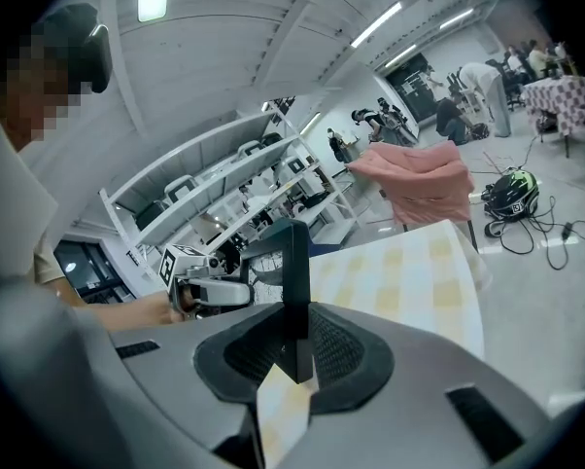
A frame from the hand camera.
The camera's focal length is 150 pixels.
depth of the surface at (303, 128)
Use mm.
4828mm.
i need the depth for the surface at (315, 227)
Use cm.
242.5cm.
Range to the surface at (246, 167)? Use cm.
144.0cm.
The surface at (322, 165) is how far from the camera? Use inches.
66.0in.
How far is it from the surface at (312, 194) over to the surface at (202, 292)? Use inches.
86.1in.
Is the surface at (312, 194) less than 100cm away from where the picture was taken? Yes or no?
No.
